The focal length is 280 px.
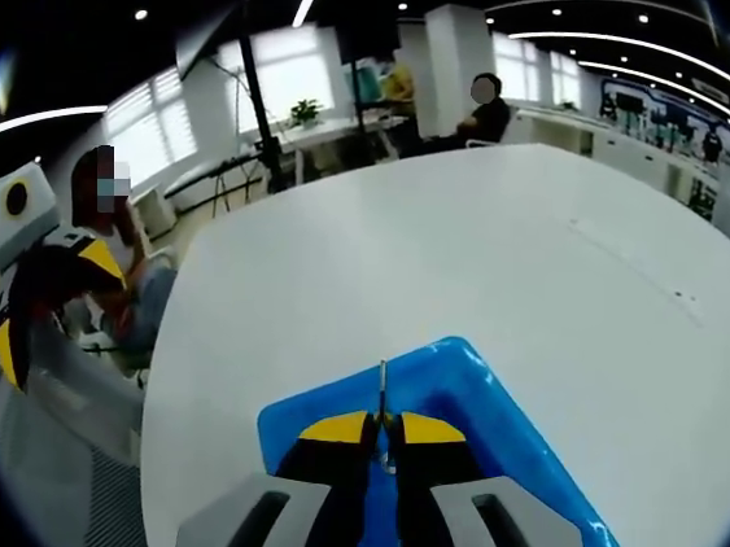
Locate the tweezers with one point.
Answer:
(383,384)

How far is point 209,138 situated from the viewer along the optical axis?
10.293 ft

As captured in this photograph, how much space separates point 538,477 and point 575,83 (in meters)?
6.758

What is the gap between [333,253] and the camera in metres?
0.345

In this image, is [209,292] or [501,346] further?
[209,292]

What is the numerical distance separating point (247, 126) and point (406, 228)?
3.921 m

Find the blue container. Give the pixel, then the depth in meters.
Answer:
(481,402), 0.127 meters

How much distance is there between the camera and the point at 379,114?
6.763 ft

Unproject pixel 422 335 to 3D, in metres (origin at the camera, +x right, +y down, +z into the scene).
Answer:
(0.047, 0.051, 0.220)

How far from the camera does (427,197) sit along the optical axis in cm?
44.8

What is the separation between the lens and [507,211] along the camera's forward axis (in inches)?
14.63

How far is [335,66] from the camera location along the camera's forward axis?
3.133 m

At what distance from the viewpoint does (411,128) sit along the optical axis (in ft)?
7.404

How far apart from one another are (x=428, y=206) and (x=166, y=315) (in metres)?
0.421

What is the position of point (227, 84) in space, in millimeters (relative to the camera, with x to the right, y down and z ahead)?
(-1975, -2650, 2822)

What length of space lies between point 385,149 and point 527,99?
3859 mm

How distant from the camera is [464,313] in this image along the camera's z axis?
230mm

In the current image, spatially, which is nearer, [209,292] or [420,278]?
[420,278]

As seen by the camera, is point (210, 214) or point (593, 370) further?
point (210, 214)
